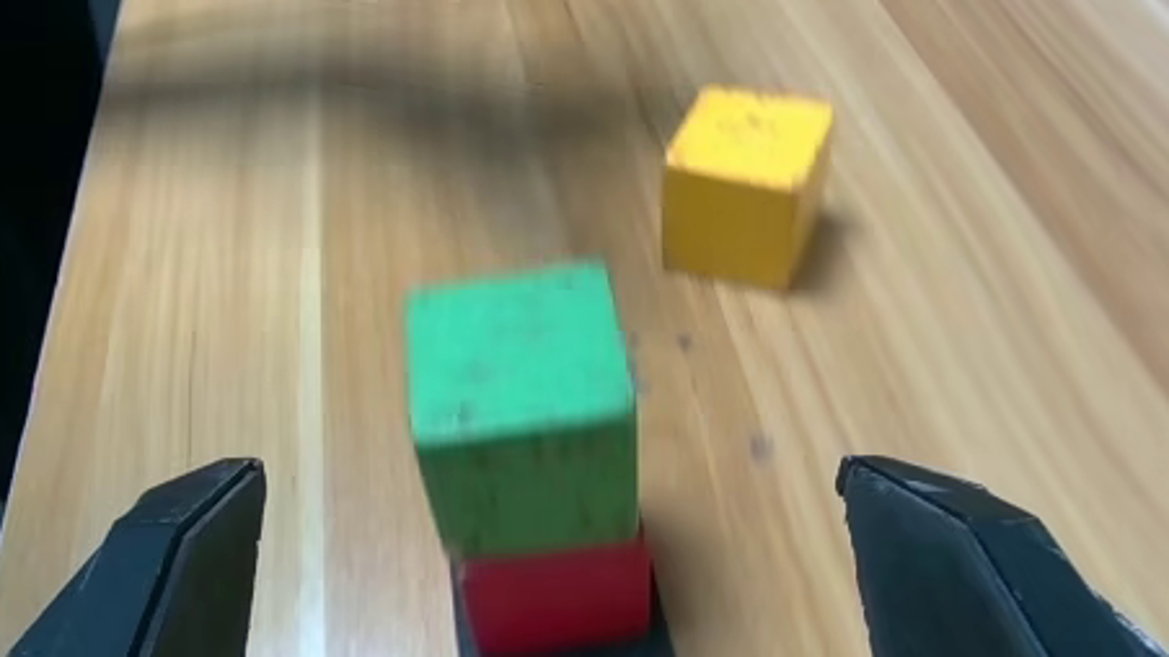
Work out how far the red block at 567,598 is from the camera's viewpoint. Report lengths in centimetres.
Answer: 21.6 centimetres from the camera.
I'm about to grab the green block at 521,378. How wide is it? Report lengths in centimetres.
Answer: roughly 3.8 centimetres
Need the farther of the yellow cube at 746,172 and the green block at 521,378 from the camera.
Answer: The more distant is the yellow cube.
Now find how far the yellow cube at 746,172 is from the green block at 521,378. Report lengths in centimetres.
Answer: Best guess: 13.1 centimetres.
